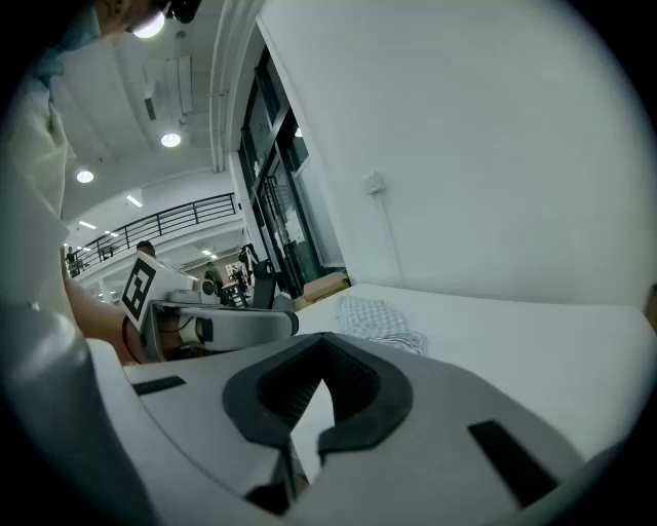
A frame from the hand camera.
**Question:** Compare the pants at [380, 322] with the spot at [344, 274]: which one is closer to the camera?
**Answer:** The pants at [380, 322] is nearer the lens.

